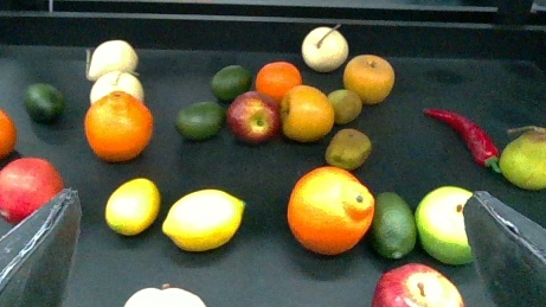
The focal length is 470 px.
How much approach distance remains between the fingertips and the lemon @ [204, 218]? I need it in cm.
31.4 centimetres
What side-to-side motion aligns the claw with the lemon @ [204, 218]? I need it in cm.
left by 3.8 centimetres
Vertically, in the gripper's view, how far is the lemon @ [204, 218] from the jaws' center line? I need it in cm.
down by 30.5 centimetres
